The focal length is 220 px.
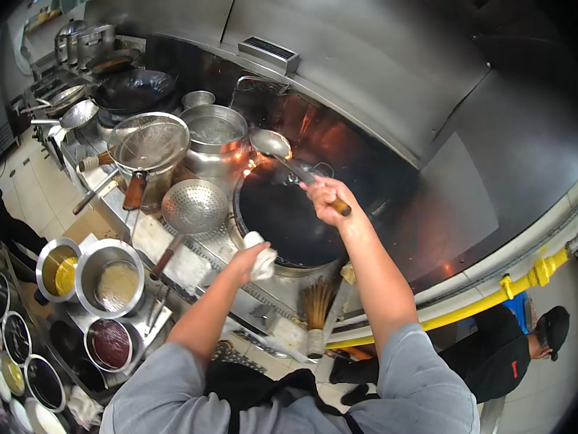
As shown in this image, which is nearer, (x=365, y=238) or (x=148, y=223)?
(x=365, y=238)

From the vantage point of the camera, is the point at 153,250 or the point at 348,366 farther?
the point at 348,366

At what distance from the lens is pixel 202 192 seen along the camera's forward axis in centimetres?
78.8

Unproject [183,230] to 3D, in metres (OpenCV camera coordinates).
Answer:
(-0.363, 0.044, 0.705)

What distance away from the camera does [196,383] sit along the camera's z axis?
0.219 metres

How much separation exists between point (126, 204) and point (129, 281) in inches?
19.89

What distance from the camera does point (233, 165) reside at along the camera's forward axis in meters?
0.954

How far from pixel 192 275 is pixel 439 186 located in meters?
0.855

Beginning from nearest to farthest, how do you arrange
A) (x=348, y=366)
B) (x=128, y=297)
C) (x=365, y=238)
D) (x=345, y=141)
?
(x=365, y=238), (x=128, y=297), (x=345, y=141), (x=348, y=366)

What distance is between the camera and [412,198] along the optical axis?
772 mm

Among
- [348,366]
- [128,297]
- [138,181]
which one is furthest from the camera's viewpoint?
[348,366]

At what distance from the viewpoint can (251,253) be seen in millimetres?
516

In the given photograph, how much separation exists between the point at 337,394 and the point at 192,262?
1368mm

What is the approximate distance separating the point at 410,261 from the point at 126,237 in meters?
0.934

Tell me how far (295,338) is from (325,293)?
18.7 cm

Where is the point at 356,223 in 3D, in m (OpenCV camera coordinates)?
(0.129, 0.011, 0.414)

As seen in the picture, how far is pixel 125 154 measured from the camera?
0.528 metres

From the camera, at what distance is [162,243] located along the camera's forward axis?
602mm

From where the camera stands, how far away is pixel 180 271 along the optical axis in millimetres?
584

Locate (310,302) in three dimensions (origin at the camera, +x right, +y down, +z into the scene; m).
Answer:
(0.072, 0.276, 0.683)

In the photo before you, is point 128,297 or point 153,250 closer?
point 153,250

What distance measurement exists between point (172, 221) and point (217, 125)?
0.492 metres

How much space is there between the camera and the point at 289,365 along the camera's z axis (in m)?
1.188
